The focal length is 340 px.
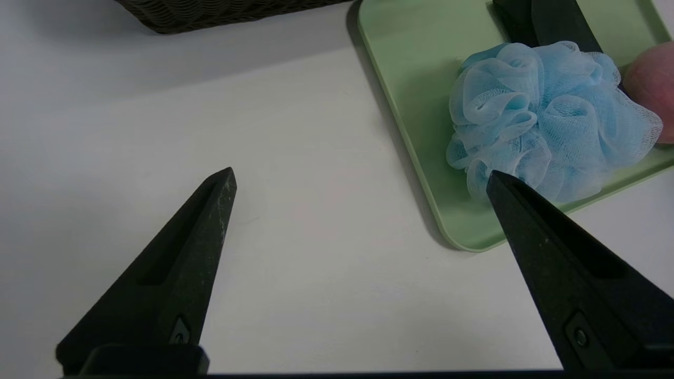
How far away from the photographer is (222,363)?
0.814 ft

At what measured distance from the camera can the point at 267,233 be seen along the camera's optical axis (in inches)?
10.83

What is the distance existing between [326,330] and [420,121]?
205mm

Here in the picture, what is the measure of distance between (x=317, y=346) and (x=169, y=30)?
287 millimetres

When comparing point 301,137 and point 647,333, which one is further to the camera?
point 301,137

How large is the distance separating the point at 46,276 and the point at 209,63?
205mm

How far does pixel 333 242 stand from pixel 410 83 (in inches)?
6.78

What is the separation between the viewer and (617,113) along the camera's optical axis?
0.22m

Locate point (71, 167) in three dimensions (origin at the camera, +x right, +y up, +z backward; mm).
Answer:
(-202, 18, -256)

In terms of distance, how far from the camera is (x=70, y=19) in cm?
28.0

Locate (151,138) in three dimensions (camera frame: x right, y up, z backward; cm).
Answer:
(-15.0, 4.3, -27.3)

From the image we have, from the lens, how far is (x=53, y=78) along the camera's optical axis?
0.879 ft

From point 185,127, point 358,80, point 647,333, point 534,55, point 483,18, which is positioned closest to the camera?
point 647,333

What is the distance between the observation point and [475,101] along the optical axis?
24.3cm

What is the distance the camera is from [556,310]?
8.6cm

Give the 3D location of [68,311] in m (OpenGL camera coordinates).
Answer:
(-0.189, -0.084, -0.236)

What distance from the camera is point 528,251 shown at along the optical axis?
9.9cm

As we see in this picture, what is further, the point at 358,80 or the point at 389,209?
the point at 358,80

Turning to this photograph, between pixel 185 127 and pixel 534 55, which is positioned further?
pixel 185 127

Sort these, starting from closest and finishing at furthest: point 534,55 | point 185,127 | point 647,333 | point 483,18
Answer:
1. point 647,333
2. point 534,55
3. point 185,127
4. point 483,18

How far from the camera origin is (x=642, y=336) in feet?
0.21

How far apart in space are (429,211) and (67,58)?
0.33 metres

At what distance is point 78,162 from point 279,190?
0.15m
